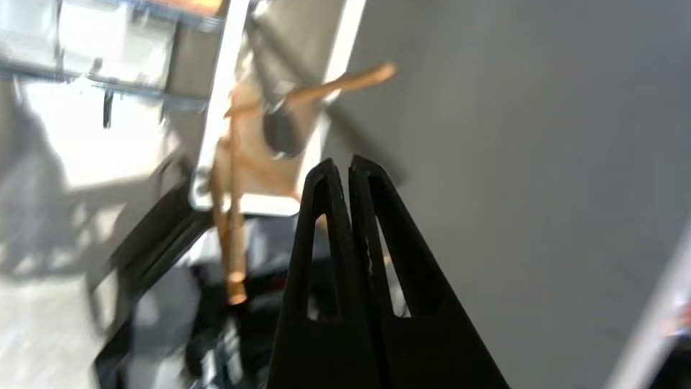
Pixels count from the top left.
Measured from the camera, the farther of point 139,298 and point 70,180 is point 70,180.
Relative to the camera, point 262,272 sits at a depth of 0.742 metres.
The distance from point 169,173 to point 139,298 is 0.263 metres.
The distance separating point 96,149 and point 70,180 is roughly 0.069 metres.
